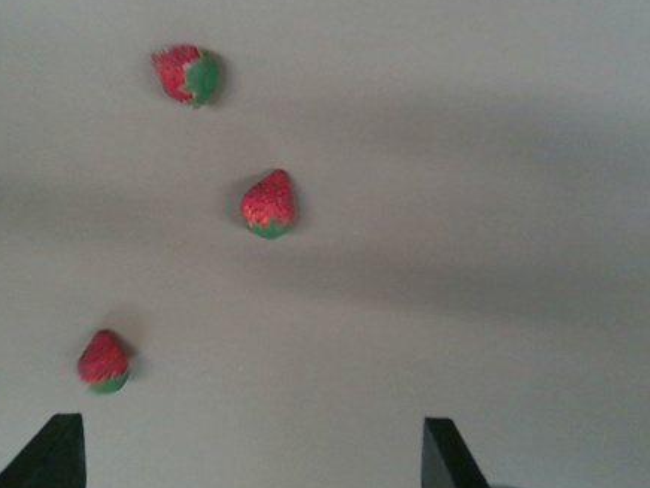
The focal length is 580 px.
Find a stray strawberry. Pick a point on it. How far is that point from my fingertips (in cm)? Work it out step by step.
Where the fingertips would meet: pixel (259, 430), depth ≈ 16.4 cm
Stray strawberry: pixel (103, 363), depth ≈ 37.0 cm
Ahead = object depth - fingertip depth = 37.0 - 16.4 = 20.6 cm
Right of the fingertips ≈ -11.4 cm
Down from the fingertips ≈ 3.2 cm
Total distance = √(ahead² + right² + down²) = √(20.6² + (-11.4)² + 3.2²) = 23.8 cm
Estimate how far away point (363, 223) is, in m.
0.35
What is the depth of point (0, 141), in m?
0.34
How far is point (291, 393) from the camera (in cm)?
39.8
